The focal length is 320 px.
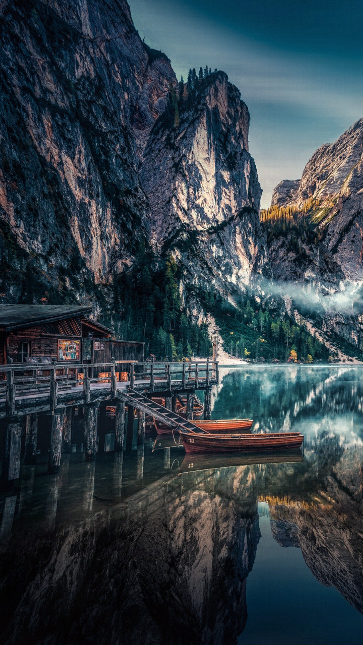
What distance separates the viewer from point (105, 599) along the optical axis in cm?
906

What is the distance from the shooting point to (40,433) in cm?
2223

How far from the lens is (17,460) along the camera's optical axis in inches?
577

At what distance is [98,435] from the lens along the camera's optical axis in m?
24.8

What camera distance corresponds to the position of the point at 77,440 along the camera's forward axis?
24328mm

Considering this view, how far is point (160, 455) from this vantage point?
21453 millimetres

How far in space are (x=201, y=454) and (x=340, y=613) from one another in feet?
40.5

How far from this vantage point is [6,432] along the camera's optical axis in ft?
50.9

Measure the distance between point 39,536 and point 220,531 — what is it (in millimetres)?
6626

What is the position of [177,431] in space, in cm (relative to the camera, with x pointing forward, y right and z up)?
(2378, -31, -803)

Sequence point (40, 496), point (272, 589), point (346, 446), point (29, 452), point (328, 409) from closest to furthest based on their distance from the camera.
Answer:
point (272, 589) < point (40, 496) < point (29, 452) < point (346, 446) < point (328, 409)

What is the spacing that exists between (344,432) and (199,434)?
17.3 m

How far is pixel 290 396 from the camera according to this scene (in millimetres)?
53812

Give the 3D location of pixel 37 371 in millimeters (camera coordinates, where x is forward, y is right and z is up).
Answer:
(21000, -9328, -3188)

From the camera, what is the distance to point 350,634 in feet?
27.4

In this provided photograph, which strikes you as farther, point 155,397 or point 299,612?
point 155,397

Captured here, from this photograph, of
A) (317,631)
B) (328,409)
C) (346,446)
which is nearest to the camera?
(317,631)

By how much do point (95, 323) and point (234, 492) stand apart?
17136 mm

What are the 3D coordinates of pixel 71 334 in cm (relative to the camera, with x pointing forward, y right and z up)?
(2503, -850, -92)

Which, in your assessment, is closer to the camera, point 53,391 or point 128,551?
point 128,551

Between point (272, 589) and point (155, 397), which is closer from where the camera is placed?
point (272, 589)

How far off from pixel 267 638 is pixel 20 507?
1038cm

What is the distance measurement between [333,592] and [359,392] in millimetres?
56980
